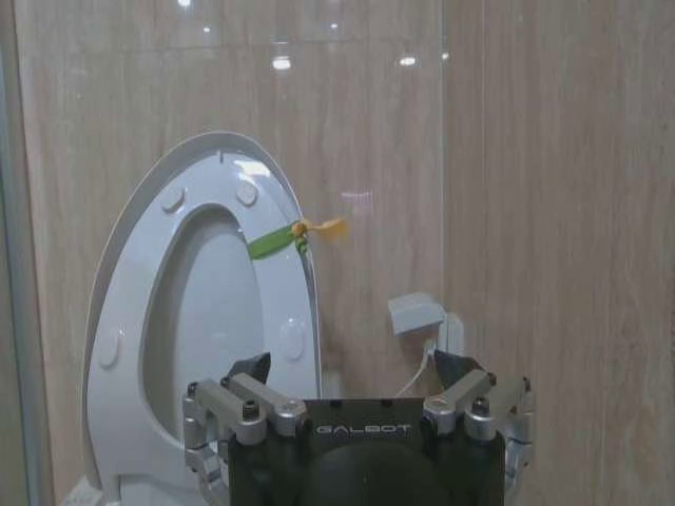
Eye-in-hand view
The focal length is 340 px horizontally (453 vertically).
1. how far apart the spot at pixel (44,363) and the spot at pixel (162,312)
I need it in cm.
55.3 cm
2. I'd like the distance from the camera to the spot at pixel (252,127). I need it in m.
0.859 m
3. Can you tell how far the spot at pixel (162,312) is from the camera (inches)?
23.1 in
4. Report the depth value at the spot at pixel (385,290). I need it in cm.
87.1 cm
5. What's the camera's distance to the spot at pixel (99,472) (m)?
0.535 m
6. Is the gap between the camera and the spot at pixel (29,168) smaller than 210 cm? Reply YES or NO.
YES
